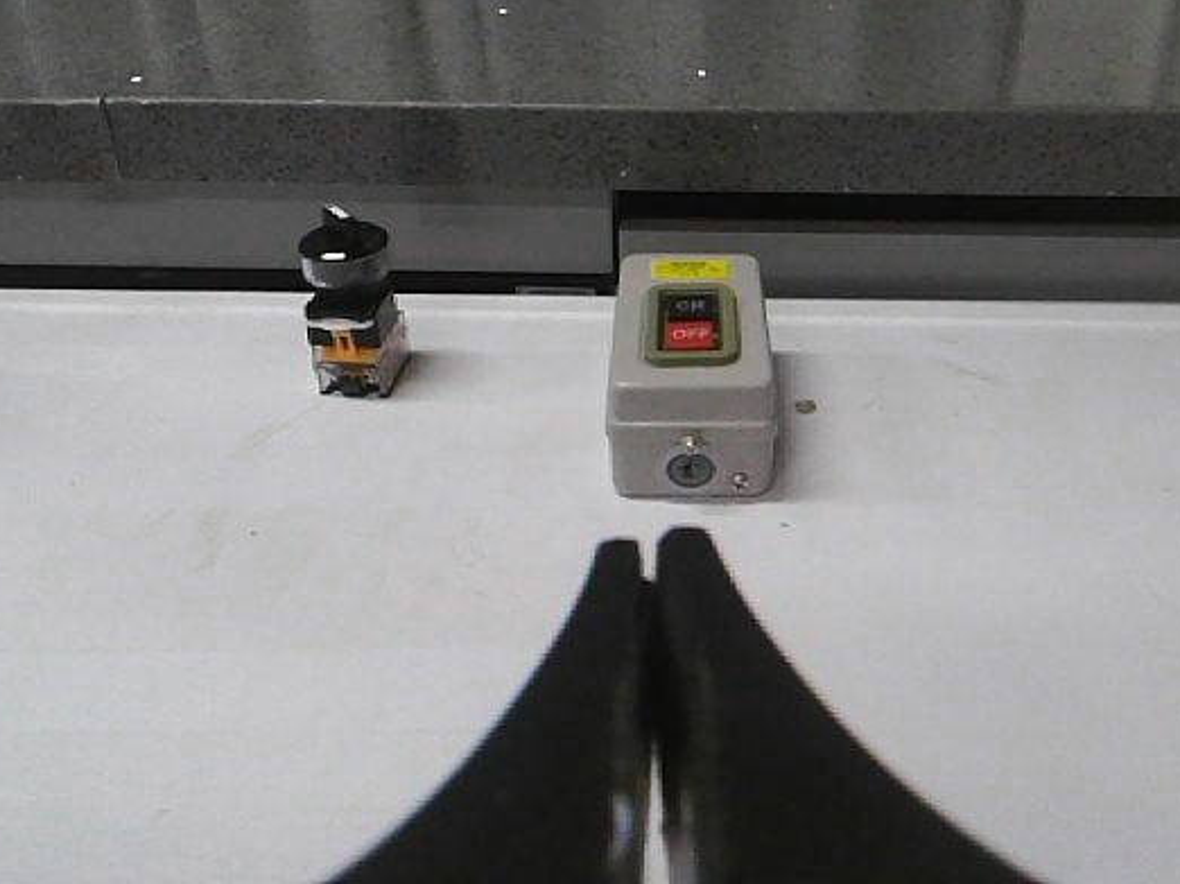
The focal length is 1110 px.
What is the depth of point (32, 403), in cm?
45.4
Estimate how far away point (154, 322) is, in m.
0.511
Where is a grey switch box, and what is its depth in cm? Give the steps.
Location: (692, 376)
Edges: (611, 375), (774, 375)
Size in pixels = 774 - 611 = 163 px
Physical size ≈ 5.5 cm
Depth = focal length * physical size / size in pixels = 1110 * 5.5 / 163 = 37.5 cm
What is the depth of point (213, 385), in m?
0.463
